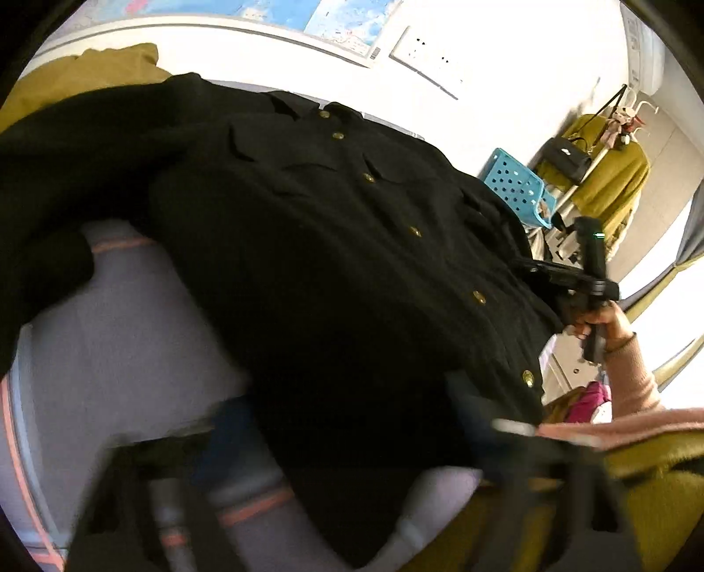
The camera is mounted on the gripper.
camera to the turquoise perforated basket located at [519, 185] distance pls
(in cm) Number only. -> 71.7
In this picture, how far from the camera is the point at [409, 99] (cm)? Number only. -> 46.7
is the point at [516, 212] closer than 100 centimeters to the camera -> Yes
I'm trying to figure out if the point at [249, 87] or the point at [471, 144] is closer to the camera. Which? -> point at [249, 87]
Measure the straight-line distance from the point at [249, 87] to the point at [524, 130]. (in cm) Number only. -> 93.7
